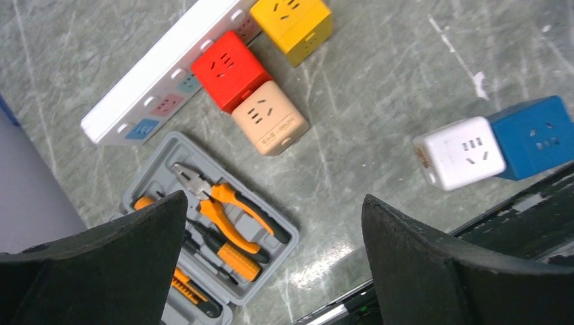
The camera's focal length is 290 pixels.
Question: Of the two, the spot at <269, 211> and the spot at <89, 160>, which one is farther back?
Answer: the spot at <89, 160>

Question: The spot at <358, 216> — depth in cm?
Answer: 34.4 cm

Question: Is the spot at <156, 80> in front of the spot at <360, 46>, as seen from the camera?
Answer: yes

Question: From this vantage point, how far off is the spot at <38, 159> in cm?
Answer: 40.4 cm

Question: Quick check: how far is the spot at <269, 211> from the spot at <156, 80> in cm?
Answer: 18.0 cm

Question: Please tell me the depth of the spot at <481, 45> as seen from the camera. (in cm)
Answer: 31.3 cm

